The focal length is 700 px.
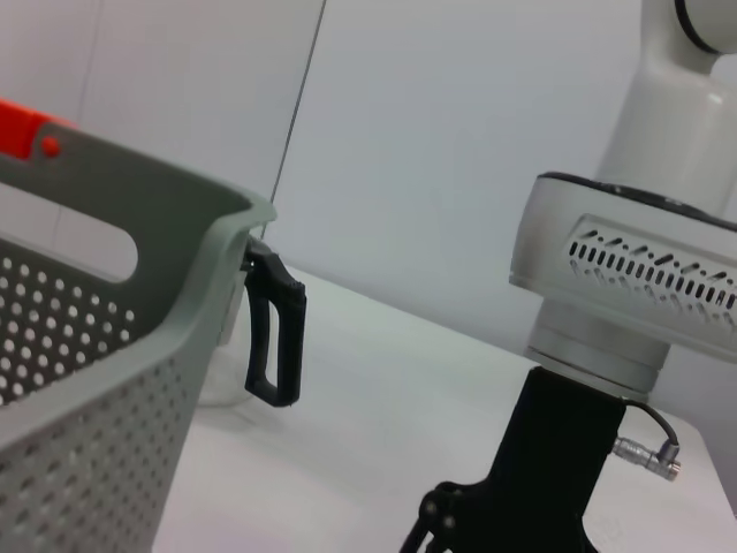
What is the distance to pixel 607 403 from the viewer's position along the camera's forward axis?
0.30 m

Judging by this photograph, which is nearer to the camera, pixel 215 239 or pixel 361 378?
pixel 215 239

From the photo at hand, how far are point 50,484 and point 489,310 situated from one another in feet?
2.39

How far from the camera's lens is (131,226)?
0.32 meters

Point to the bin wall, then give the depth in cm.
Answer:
[116,300], 32.7 cm

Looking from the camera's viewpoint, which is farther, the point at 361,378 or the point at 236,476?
the point at 361,378

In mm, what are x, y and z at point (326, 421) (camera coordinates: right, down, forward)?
(-27, 109, 544)

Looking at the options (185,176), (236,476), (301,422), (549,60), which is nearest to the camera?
(185,176)

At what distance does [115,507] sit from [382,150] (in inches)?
26.62

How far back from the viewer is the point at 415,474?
506 millimetres

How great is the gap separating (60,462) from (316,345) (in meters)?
0.50

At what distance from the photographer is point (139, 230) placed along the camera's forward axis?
0.32 m

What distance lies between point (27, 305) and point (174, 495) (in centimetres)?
13.8

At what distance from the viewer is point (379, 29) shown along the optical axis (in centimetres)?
83.4

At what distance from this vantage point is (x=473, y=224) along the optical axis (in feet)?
2.81

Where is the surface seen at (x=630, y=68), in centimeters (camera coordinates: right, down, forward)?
(29.7, -23.5, 78.1)

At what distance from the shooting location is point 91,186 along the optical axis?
0.32 m

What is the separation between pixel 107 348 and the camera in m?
0.33
